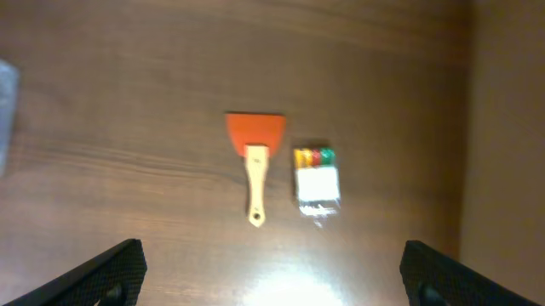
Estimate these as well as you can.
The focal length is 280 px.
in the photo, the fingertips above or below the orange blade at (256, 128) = below
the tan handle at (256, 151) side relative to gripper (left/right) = left
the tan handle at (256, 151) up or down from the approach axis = down
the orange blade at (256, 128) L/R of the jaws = left
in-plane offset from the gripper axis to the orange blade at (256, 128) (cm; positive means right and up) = -2.4, -8.3
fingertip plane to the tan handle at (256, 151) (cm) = 33.3
